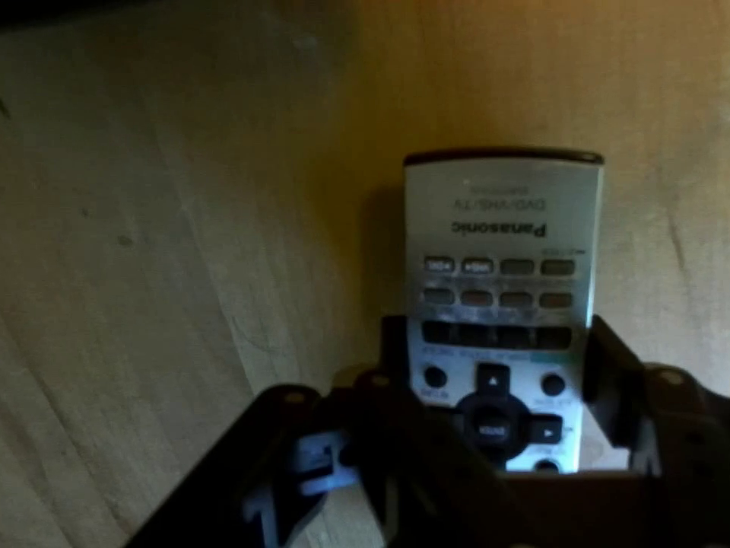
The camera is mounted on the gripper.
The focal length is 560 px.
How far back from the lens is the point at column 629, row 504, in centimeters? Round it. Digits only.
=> 9
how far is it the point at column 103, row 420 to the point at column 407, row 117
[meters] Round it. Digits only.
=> 0.18
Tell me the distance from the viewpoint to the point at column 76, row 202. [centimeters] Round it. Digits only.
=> 20
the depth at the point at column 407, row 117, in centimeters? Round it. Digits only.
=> 17
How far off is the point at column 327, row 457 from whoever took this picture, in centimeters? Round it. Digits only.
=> 12
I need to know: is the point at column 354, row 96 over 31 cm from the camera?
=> Nope.
